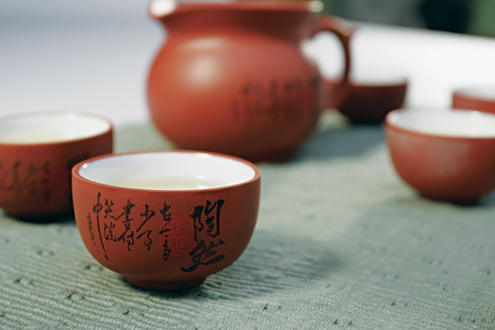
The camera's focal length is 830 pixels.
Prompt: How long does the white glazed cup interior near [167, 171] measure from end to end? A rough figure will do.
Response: I'd say 65 mm.

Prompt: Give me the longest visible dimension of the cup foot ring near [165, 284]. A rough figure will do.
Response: I'd guess 26 mm.

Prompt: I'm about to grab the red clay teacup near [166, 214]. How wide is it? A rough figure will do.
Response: Around 60 mm, I'd say.

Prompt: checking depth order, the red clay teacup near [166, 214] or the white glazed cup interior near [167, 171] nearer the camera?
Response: It looks like the red clay teacup is nearer.

